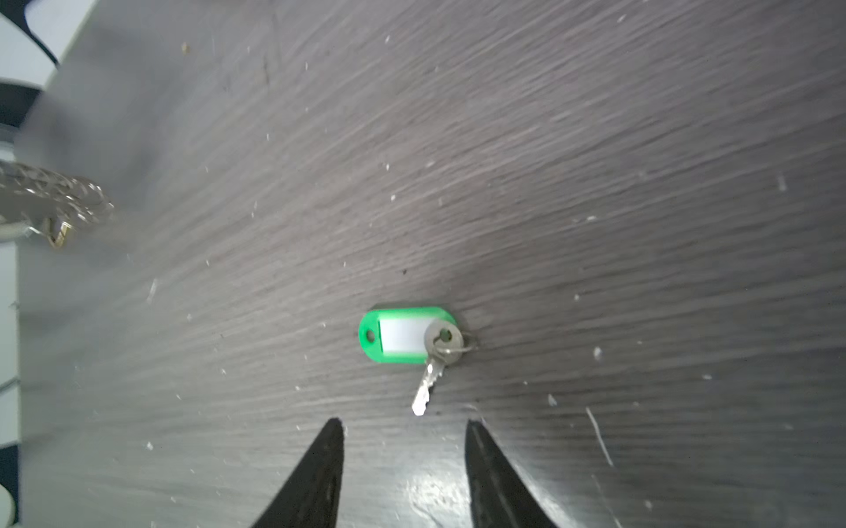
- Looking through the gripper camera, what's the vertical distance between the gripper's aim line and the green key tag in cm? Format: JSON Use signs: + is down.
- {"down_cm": -0.5}
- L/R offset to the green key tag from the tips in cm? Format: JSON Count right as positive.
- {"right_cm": -0.4}
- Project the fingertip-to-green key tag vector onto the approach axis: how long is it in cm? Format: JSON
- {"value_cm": 4.4}
